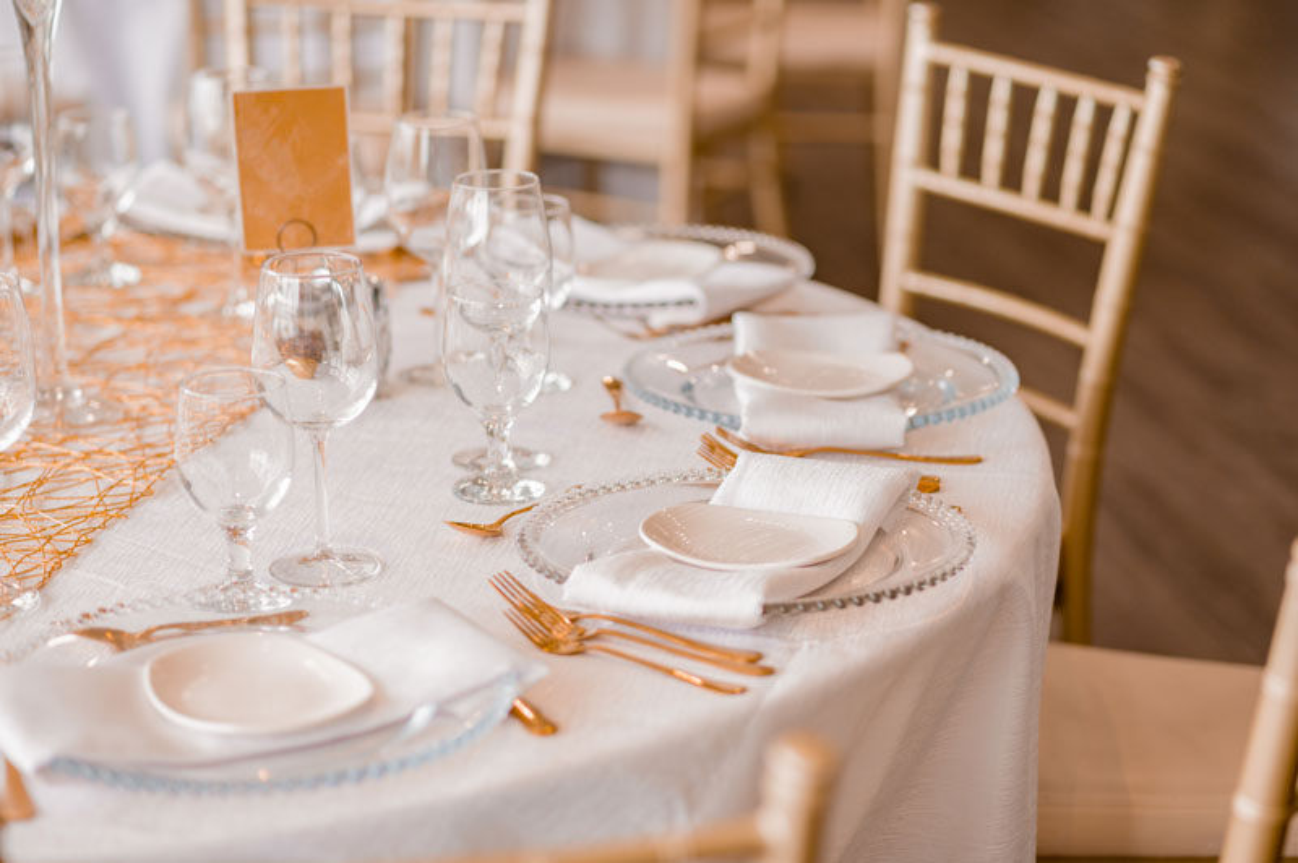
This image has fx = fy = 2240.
- What's the distance from my viewpoint to the wine glass at <318, 378> (m)?
- 1.52 metres
- Tell me the distance between the camera and the clear beaded charger plate at <625, 505>. Answer in m.
- 1.62 metres
- Give me the range from the camera to the folded white napkin at <755, 586>. Answer in m.
- 1.44 metres
- Which of the spot at <292, 656> and the spot at <117, 317> is at the greater distance from the camera?
- the spot at <117, 317>
- Would the spot at <1165, 695> be more than 1 metre from the camera in this shot?
- yes
- how far the folded white napkin at <755, 586> from the clear beaded charger plate at <625, 505>
Answer in m.
- 0.20 metres
- Let me know the depth of the spot at <339, 221>. Answer in m.
- 1.96 metres
